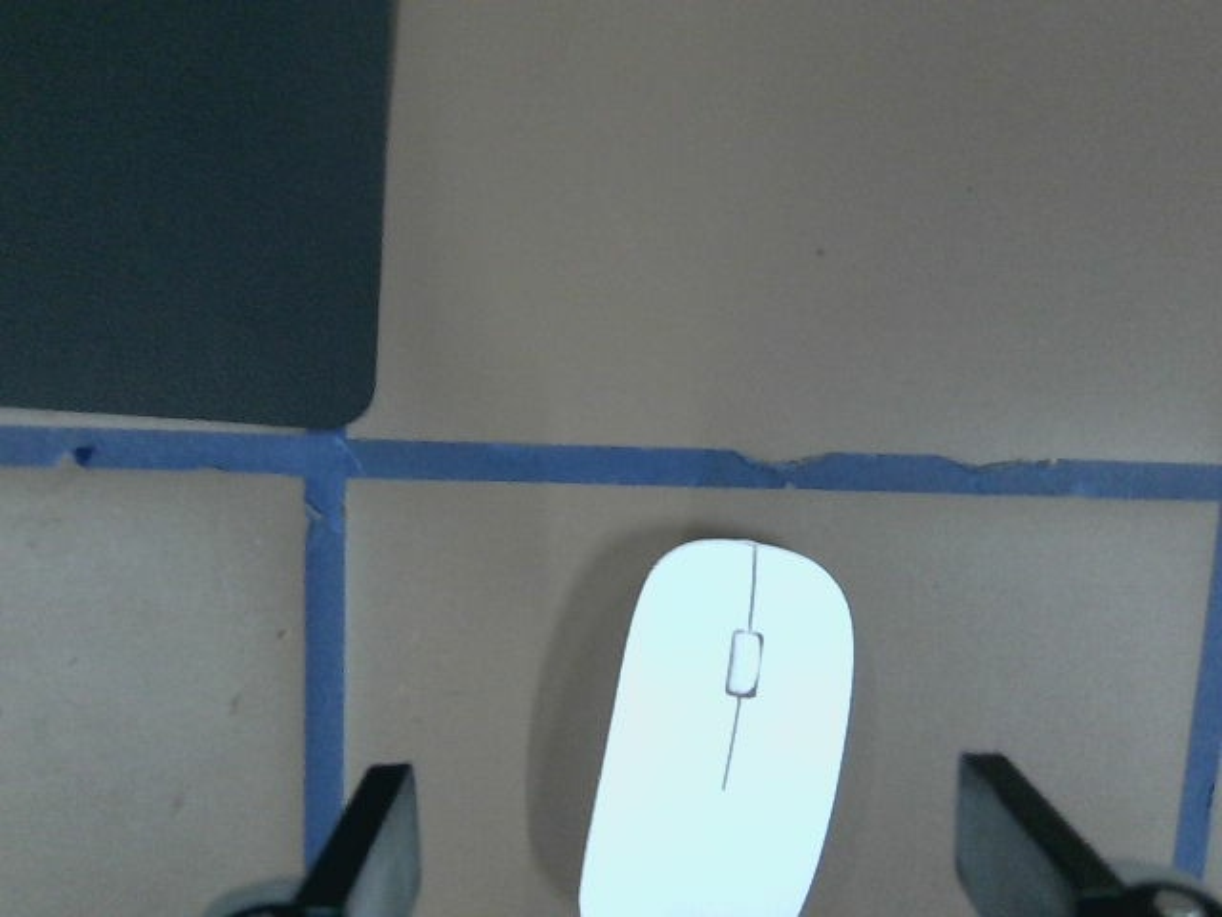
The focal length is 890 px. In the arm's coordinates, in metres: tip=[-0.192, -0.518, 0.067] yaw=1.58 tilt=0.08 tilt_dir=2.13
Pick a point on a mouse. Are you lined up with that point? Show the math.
Mouse: at (728, 734)
Going straight down, the gripper lands at: (652, 687)
Gap right in the image ≈ 0.018 m
Gap up in the image ≈ -0.011 m
Image right, in the arm's axes = (cos(yaw), sin(yaw)) = (cos(1.58), sin(1.58)) = (-0.009, 1.000)
Image up, in the arm's axes = (-sin(yaw), cos(yaw)) = (-1.000, -0.009)
Move = gap right · image right + gap up · image up = 0.018 · (-0.009, 1.000) + (-0.011) · (-1.000, -0.009) = (0.011, 0.018) m
Target = tip + move = (-0.192, -0.518) + (0.011, 0.018) = (-0.181, -0.500) m
Distance to move = √(0.011² + 0.018²) = 0.021 m
Lined up (within 0.02 m)? 0.021 ≥ 0.02, so no
